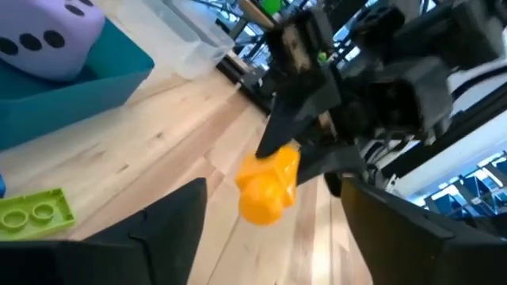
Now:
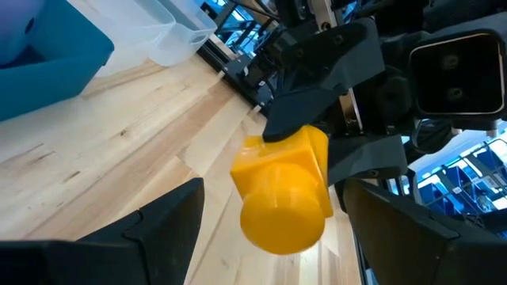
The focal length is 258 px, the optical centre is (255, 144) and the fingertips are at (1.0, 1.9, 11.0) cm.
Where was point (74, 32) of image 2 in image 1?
[122, 54]
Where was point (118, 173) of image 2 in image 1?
[157, 168]
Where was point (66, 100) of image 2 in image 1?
[114, 108]
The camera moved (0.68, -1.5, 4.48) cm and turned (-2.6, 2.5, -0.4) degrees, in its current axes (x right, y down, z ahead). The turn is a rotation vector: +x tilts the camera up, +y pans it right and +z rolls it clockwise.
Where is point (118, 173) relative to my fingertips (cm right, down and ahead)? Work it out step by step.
In image 1: (157, 168)
Lens distortion: small
With the camera's turn undone = (157, 168) rotated by (2.6, -2.5, 0.4) degrees = (144, 156)
Parallax in x = 144 - 118 = 26 px
Pixels from centre = 144 - 255 = -111 px
Depth = (focal length × move right - pixels from centre × move ahead) / parallax = (258 × 0.68 - (-111) × 4.48) / 26 = (175.44 - (-497.28)) / 26 = 672.72 / 26 = 25.9 cm
Right of the camera = (x - centre x) × depth / focal length = (118 - 255) × 25.9 / 258 = -13.8 cm
Down from the camera = (y - centre y) × depth / focal length = (173 - 144) × 25.9 / 258 = 2.9 cm
From the fingertips = (right, down, depth) - fingertips = (-13.8, 2.9, 25.9) - (1.0, 1.9, 11.0) = (-14.8, 1.0, 14.9) cm
Would the fingertips close on that exact spot? no
